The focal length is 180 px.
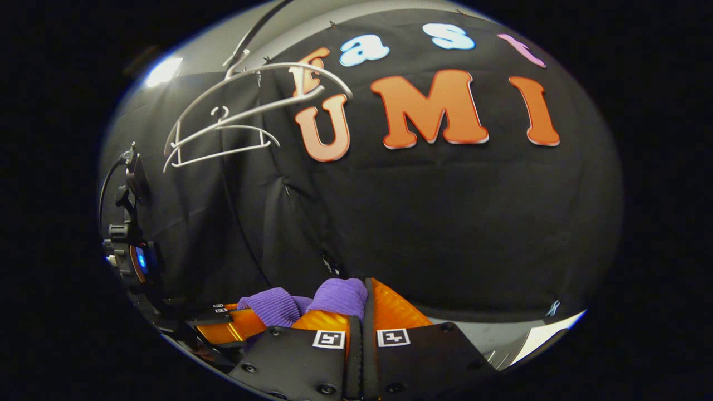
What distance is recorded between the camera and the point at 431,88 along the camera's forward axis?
1.470 feet

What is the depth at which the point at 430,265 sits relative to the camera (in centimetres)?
70.5

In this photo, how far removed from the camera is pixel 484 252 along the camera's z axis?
0.548 meters

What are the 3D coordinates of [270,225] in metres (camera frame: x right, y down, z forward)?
(-0.532, 0.145, 0.986)

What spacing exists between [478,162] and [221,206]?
1266mm

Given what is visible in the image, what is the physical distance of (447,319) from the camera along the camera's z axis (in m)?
0.685

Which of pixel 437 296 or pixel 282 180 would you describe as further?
pixel 282 180

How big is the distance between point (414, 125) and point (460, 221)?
0.420 m

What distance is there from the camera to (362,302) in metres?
0.102

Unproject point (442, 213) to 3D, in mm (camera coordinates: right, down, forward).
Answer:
(309, 37, 607)

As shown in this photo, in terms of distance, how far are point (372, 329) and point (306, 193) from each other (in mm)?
988

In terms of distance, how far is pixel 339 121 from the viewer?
0.677 metres

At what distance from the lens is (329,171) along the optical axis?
828 mm

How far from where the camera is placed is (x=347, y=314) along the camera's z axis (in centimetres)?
8.9

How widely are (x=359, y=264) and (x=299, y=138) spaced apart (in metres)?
0.851

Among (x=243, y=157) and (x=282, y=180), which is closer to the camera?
(x=243, y=157)

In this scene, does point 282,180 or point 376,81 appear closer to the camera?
point 376,81

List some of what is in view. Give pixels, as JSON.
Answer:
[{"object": "rail", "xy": [256, 28]}]
